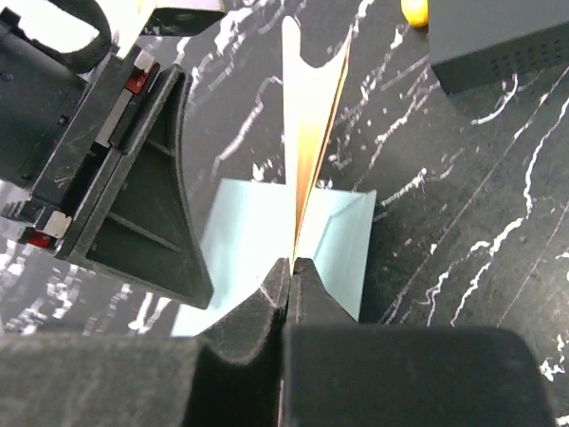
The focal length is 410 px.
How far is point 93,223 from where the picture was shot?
6.74 inches

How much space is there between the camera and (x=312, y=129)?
13.1 centimetres

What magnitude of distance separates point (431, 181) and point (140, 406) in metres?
0.184

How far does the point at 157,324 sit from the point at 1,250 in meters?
0.311

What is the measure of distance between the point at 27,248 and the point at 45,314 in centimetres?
9.8

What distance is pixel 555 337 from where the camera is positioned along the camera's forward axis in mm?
143

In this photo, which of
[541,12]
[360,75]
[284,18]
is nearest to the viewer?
[541,12]

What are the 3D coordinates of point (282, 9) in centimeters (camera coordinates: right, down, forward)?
(-0.1, -15.1, 30.6)

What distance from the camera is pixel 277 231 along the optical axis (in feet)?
0.789

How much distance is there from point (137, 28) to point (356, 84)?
11.9 centimetres

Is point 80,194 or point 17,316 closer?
point 80,194

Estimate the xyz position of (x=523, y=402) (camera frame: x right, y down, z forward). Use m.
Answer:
(0.018, 0.014, 0.028)

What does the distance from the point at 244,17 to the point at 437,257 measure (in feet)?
0.834

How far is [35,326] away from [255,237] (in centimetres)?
25.7

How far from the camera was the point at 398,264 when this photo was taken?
7.48 inches

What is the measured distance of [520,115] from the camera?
6.94 inches

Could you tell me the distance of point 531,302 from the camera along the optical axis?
0.498ft

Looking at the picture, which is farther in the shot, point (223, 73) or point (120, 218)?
point (223, 73)

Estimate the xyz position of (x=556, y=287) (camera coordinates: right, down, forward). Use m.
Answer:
(0.104, 0.028, 0.148)

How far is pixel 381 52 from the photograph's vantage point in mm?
236

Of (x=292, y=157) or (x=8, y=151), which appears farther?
(x=8, y=151)

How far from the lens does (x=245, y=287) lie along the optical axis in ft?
0.793

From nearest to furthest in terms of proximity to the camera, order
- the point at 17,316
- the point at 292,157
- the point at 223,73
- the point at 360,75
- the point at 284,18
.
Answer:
the point at 292,157 → the point at 360,75 → the point at 284,18 → the point at 223,73 → the point at 17,316
